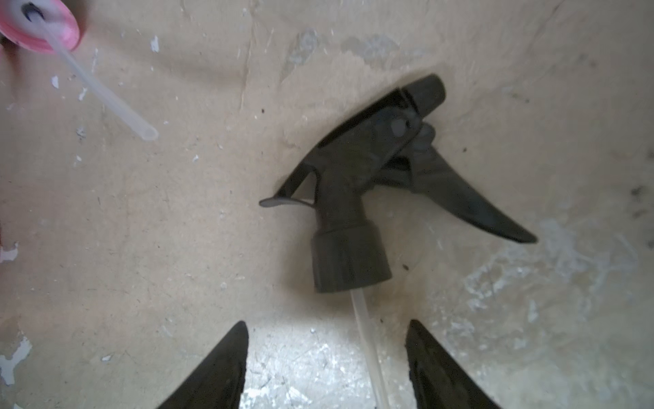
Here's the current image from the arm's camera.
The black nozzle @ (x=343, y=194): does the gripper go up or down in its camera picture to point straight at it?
Up

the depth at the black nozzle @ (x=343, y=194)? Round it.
About 0.10 m

